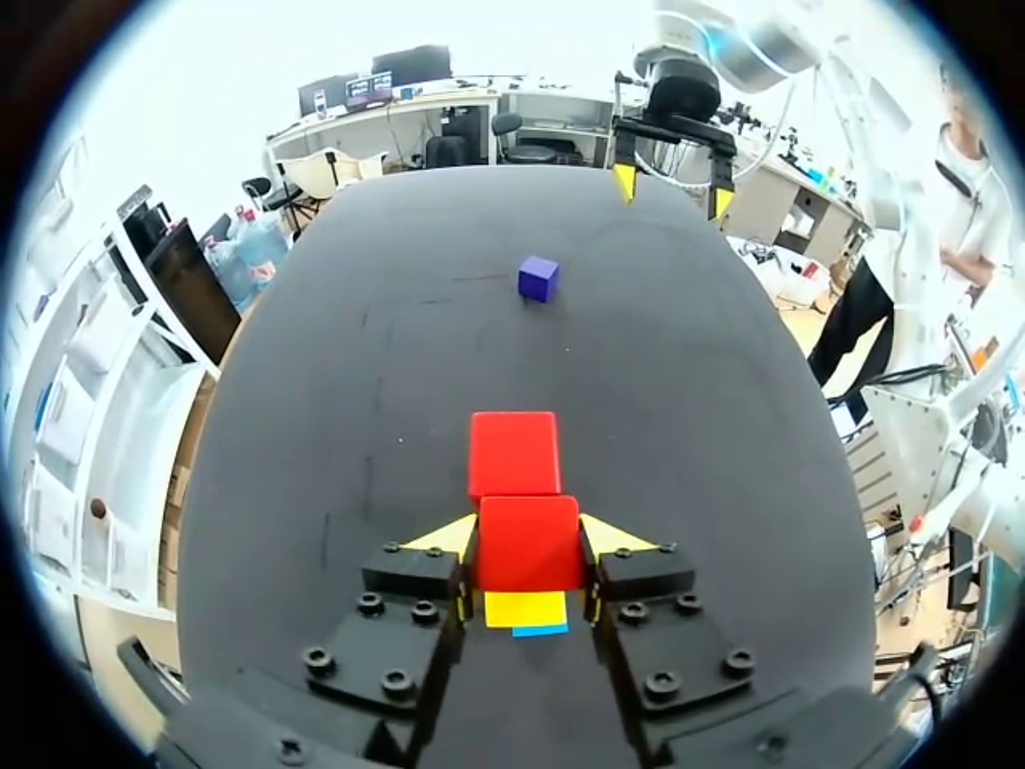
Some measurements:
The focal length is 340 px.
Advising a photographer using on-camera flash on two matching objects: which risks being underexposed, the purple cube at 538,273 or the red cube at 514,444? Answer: the purple cube
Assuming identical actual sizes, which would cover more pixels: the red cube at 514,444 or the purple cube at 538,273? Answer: the red cube
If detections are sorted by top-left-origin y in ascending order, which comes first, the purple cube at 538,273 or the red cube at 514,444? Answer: the purple cube
